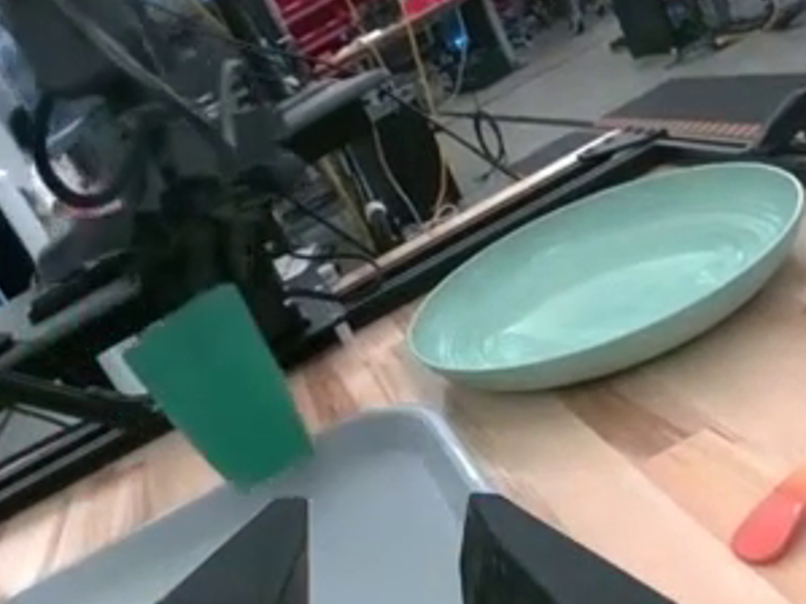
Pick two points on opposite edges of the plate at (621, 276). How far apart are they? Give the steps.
Actual size ≈ 25.0 cm
Edge pixels: (416, 354), (803, 209)
Size in pixels = √((803 - 416)² + (354 - 209)²) = 413 px
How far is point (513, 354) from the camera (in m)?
0.591
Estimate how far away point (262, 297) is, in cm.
75.1
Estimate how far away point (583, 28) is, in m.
5.632
